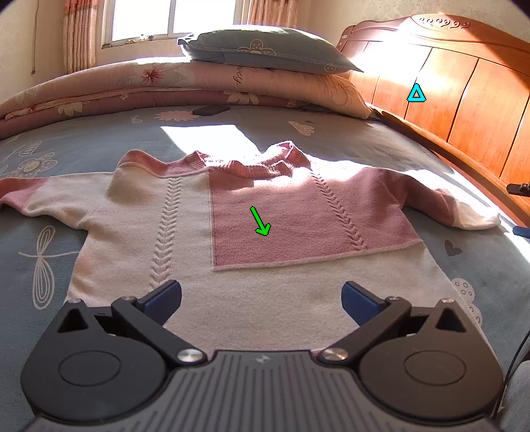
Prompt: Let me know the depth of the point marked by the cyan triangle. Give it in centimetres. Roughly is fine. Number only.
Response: 79

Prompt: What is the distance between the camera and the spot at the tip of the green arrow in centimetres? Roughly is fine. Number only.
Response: 29

